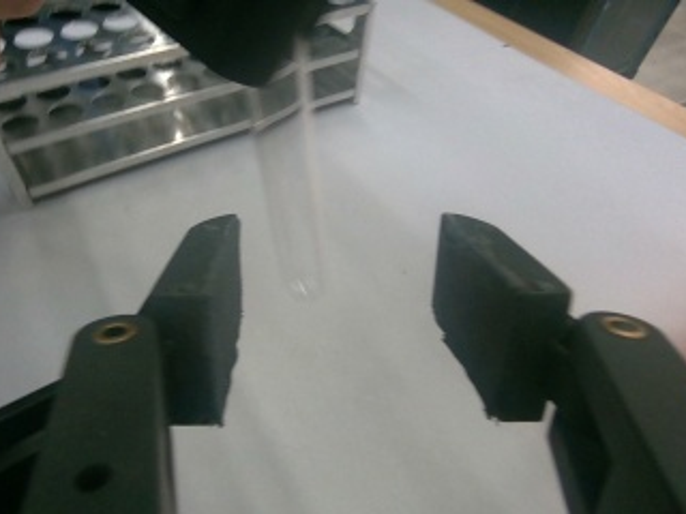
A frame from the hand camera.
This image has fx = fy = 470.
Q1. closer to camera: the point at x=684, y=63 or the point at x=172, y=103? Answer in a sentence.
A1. When the point at x=684, y=63 and the point at x=172, y=103 are compared by distance to the camera, the closer is the point at x=172, y=103.

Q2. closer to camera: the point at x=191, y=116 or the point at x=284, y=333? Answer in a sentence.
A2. When the point at x=191, y=116 and the point at x=284, y=333 are compared by distance to the camera, the closer is the point at x=284, y=333.

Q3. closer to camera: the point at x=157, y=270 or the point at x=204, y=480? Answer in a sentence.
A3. When the point at x=157, y=270 and the point at x=204, y=480 are compared by distance to the camera, the closer is the point at x=204, y=480.

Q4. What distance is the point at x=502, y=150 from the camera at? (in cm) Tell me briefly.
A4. The camera is separated from the point at x=502, y=150 by 34.2cm.

